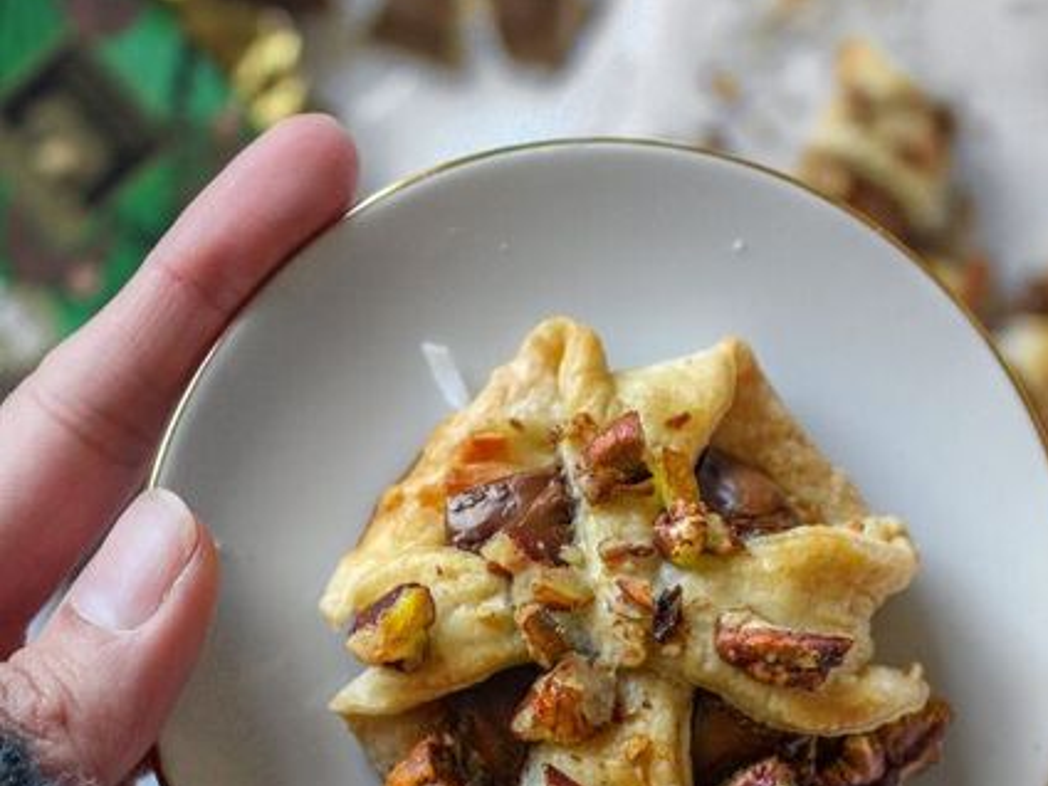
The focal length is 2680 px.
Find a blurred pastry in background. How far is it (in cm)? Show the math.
Pixel: (895, 164)
Opposite edges: (839, 48), (982, 310)
Apparent size = √((982 − 839)² + (310 − 48)²) = 298 px
True size ≈ 5.8 cm
Depth = focal length × true size ÷ apparent size = 2680 × 5.8 ÷ 298 = 52.2 cm
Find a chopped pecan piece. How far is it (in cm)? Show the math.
Pixel: (779, 651)
Opposite edges: (715, 636), (839, 663)
Apparent size = √((839 − 715)² + (663 − 636)²) = 127 px
True size ≈ 1.9 cm
Depth = focal length × true size ÷ apparent size = 2680 × 1.9 ÷ 127 = 40.1 cm
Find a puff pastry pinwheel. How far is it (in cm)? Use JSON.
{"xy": [629, 646], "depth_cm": 40.2}
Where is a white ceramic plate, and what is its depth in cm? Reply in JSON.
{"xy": [646, 305], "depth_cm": 43.5}
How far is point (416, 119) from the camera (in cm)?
52.8
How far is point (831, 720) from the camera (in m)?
0.408
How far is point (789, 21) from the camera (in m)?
0.531
